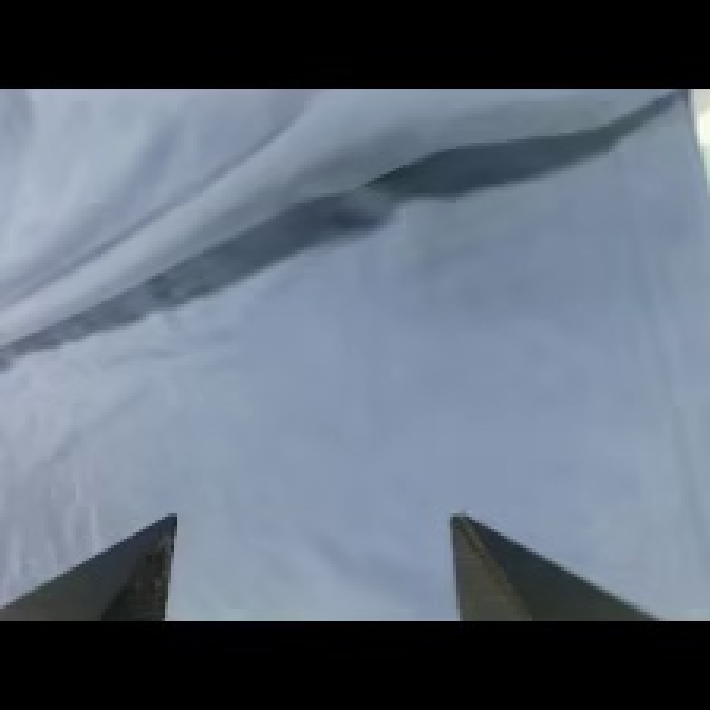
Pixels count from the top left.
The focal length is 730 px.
* **range delta the spot at pixel (280, 600) minus the spot at pixel (502, 347):** 9cm
* **depth of the spot at pixel (350, 359):** 29cm
* **depth at the spot at pixel (210, 223):** 32cm
* **range to the spot at pixel (606, 397):** 23cm
